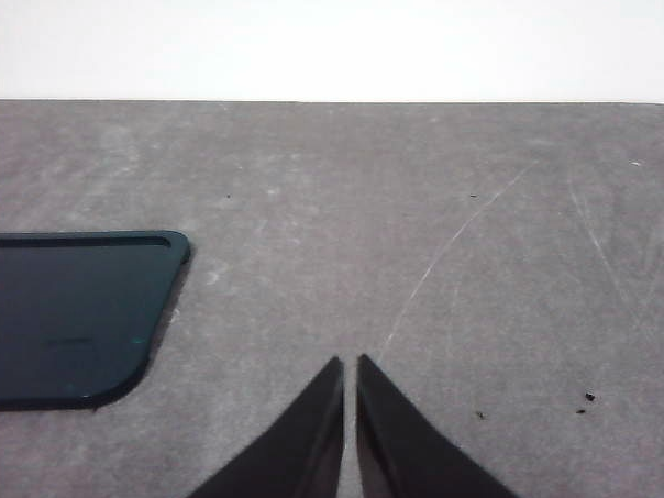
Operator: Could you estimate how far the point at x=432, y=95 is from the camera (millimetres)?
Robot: 685 millimeters or so.
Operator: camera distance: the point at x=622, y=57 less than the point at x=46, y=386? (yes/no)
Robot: no
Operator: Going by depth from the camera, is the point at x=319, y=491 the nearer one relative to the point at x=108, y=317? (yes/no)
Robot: yes
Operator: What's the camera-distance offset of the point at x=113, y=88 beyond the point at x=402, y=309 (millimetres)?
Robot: Around 359 millimeters deeper.
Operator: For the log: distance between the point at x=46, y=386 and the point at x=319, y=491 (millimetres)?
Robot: About 229 millimeters apart.
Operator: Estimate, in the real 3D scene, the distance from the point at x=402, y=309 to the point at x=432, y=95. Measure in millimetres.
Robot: It's about 452 millimeters.
